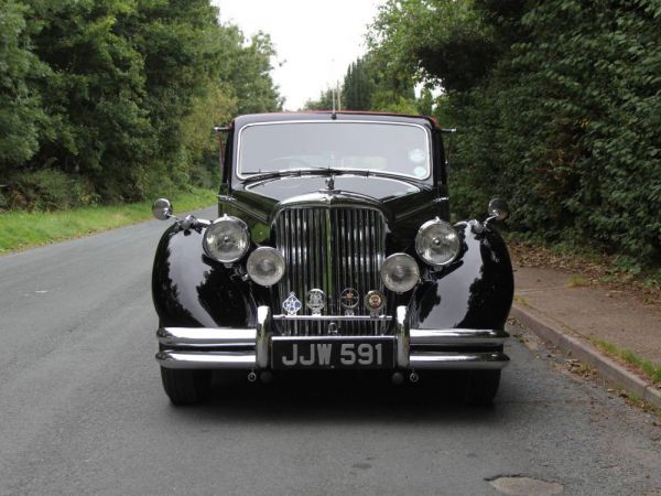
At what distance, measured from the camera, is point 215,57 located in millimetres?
37250

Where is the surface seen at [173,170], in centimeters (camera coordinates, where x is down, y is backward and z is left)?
(-410, -4409, 829)

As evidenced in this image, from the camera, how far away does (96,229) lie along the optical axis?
84.5ft

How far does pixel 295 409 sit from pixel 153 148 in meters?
32.4

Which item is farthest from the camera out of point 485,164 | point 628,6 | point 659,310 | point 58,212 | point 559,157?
point 58,212

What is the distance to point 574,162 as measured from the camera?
39.5 ft

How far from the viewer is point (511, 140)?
46.7 ft

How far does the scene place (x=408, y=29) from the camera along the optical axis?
2225cm

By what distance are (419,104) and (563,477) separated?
24339mm

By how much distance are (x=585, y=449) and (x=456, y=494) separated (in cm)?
106

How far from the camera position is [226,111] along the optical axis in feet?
181

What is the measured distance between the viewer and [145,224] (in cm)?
2878

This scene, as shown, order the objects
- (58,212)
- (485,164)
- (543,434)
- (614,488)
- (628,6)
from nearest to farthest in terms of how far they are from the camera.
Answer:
(614,488)
(543,434)
(628,6)
(485,164)
(58,212)

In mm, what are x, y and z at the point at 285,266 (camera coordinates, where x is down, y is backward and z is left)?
(110, -5039, 269)

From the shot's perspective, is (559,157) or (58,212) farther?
(58,212)

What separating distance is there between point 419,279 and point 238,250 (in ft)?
3.66

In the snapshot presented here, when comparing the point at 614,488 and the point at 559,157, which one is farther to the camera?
the point at 559,157

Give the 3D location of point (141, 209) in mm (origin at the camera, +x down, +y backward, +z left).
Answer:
(-1594, -35000, 7923)

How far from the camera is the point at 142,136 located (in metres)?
34.7

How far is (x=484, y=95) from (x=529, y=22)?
4743mm

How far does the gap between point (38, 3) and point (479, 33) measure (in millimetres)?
15634

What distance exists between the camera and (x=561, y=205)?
12.9m
